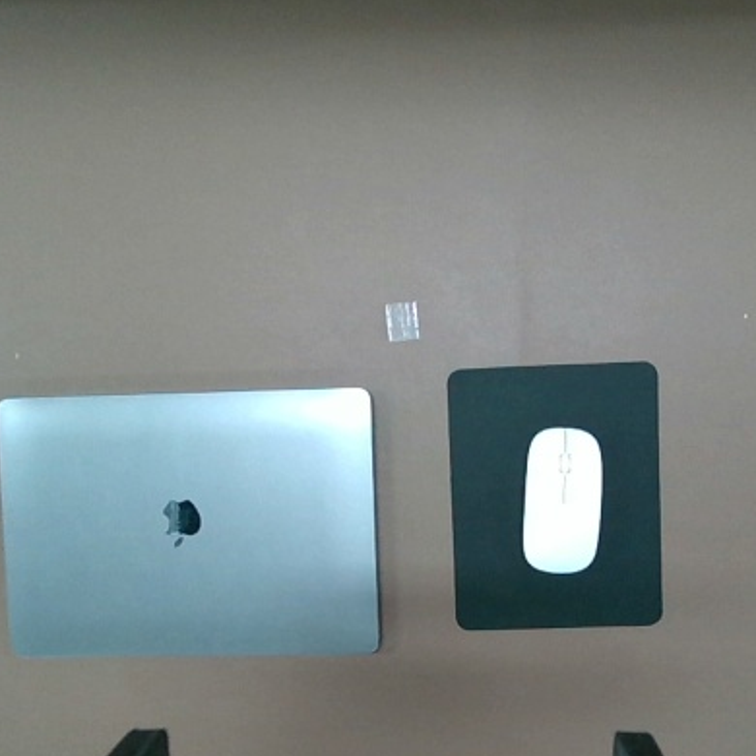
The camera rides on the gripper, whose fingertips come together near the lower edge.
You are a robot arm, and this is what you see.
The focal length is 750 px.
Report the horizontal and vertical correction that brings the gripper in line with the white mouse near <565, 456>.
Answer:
0.107 m to the right; 0.032 m up.
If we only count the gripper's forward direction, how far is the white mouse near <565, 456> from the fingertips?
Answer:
About 0.428 m.
